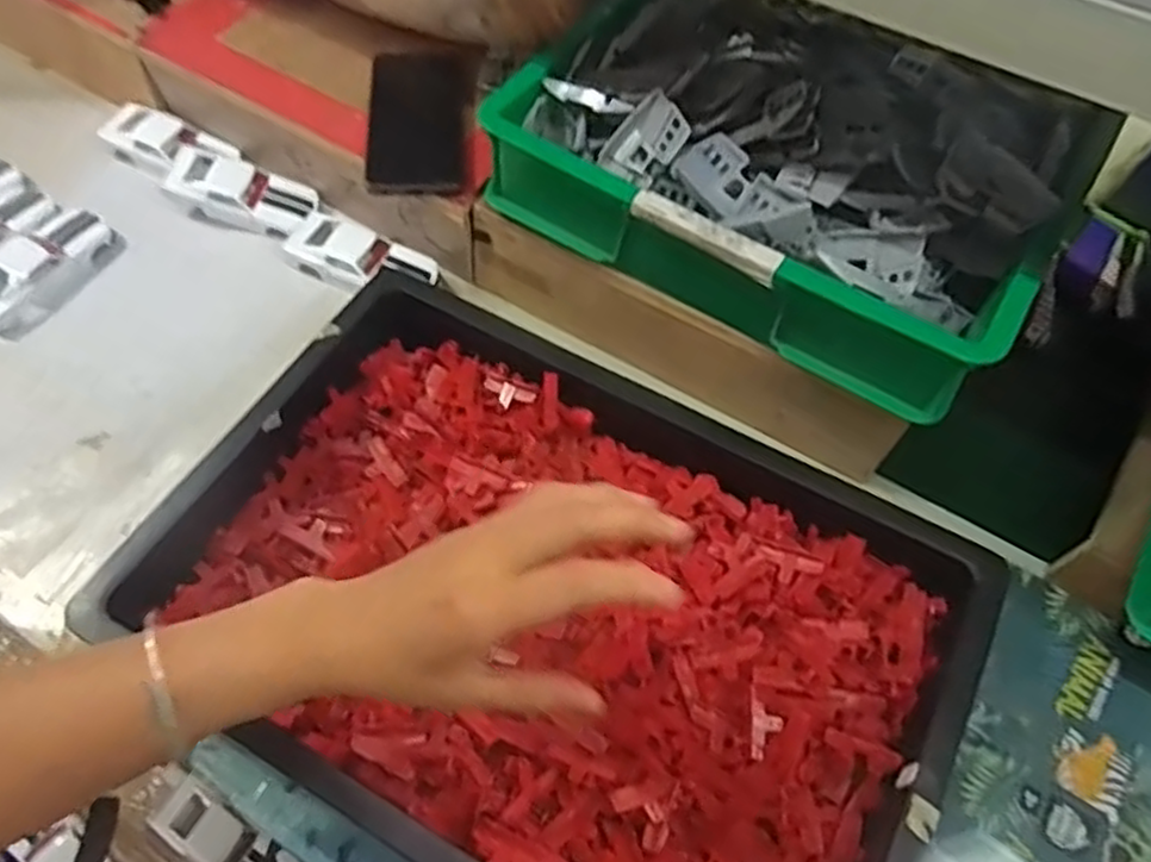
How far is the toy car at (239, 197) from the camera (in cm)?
72.7
